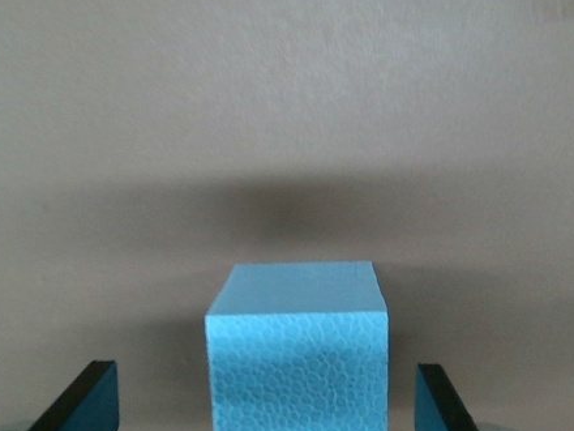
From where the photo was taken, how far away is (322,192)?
0.22m

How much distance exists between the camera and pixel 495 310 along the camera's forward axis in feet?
0.75

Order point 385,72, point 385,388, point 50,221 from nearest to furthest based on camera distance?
point 385,388, point 385,72, point 50,221

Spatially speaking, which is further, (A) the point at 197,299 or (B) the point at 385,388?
(A) the point at 197,299

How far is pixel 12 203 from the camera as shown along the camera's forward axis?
232 millimetres

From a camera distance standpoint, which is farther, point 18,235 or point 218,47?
point 18,235

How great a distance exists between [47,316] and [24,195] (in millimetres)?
58

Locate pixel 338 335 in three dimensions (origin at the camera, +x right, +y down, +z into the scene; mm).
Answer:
(17, 38, 167)

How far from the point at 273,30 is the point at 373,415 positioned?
0.15 m

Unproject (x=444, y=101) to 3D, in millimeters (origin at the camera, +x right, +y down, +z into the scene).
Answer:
(67, -49, 212)

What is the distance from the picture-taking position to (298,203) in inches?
8.84

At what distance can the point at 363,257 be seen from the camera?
0.23m

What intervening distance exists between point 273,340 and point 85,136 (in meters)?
0.13

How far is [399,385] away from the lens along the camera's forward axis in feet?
0.78

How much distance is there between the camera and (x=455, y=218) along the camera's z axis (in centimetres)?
22.1

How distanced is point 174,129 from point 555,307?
187mm

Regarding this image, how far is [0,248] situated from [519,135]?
0.24 metres

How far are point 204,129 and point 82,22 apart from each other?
7.0 centimetres

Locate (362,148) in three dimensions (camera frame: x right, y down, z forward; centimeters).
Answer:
(3.3, -2.9, 21.8)

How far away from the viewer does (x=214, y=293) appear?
0.770 ft

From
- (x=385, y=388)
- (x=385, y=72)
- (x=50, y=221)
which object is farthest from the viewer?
(x=50, y=221)

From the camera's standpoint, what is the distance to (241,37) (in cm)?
21.3

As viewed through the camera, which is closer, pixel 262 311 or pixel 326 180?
pixel 262 311
